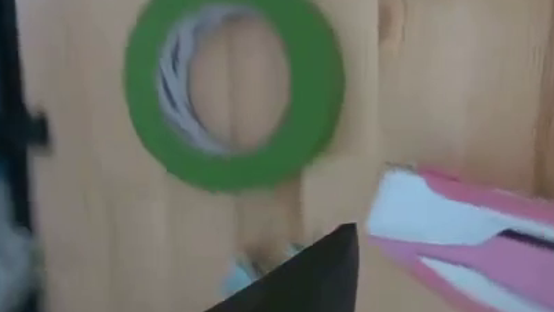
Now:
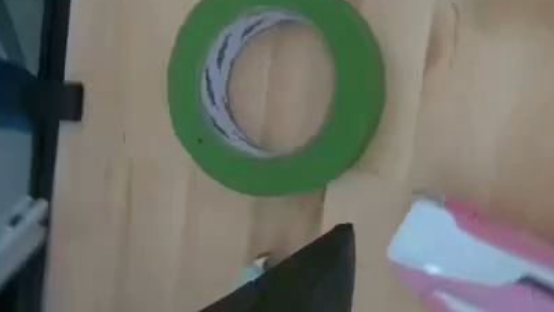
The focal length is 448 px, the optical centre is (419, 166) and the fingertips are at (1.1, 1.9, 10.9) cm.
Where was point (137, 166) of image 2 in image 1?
[114, 183]
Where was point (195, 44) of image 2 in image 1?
[145, 52]
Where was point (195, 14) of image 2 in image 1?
[141, 21]
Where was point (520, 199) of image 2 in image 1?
[492, 155]
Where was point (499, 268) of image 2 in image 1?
[478, 226]
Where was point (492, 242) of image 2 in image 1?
[468, 202]
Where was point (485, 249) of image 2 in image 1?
[462, 209]
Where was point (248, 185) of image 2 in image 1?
[222, 184]
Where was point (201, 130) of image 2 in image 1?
[168, 137]
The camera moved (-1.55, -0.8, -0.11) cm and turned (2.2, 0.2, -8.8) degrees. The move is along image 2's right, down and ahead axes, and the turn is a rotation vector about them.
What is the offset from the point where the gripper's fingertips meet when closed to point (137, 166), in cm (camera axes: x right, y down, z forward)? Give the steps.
Match in image 1: (114, 183)
Lens distortion: small
With the camera's turn undone = (114, 183) rotated by (-2.2, -0.2, 8.8) degrees = (111, 153)
Parallax in x = 111 − 137 = -26 px
Pixels from centre = 111 − 419 = -308 px
Depth = (focal length × move right − pixels from centre × move ahead) ÷ parallax = (448 × (-1.55) − (-308) × (-0.11)) ÷ (-26) = (-694.4 − 33.88) ÷ (-26) = -728.28 ÷ (-26) = 28.0 cm
Right of the camera ≈ -17.8 cm
Down from the camera ≈ 0.0 cm
Offset = (right, down, depth) − fingertips = (-17.8, 0.0, 28.0) − (1.1, 1.9, 10.9) = (-18.9, -1.9, 17.1) cm
Between the fingers? no
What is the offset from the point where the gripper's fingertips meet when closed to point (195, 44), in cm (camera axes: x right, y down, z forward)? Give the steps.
Match in image 1: (145, 52)
Lens distortion: small
With the camera's turn undone = (145, 52) rotated by (-2.2, -0.2, 8.8) degrees = (165, 30)
Parallax in x = 165 − 195 = -30 px
Pixels from centre = 165 − 419 = -254 px
Depth = (focal length × move right − pixels from centre × move ahead) ÷ parallax = (448 × (-1.55) − (-254) × (-0.11)) ÷ (-30) = (-694.4 − 27.94) ÷ (-30) = -722.34 ÷ (-30) = 24.1 cm
Right of the camera ≈ -12.2 cm
Down from the camera ≈ -6.6 cm
Offset = (right, down, depth) − fingertips = (-12.2, -6.6, 24.1) − (1.1, 1.9, 10.9) = (-13.3, -8.5, 13.2) cm
Between the fingers? no
